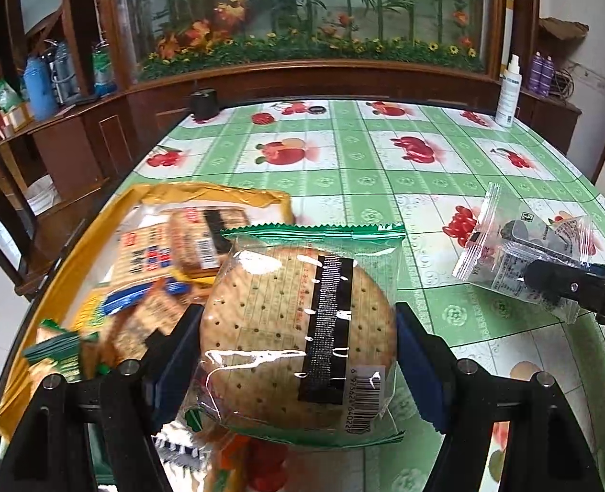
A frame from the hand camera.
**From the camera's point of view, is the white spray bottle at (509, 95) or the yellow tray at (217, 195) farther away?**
That's the white spray bottle.

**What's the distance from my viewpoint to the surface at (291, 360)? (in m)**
Its depth is about 0.095 metres.

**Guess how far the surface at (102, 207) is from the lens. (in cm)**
Somewhere near 31.5 centimetres.

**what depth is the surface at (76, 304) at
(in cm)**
Close to 20.4 centimetres.

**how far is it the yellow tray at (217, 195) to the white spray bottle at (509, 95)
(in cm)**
My estimate is 63.4 centimetres.

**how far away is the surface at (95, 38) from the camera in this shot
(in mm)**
914 millimetres, roughly.

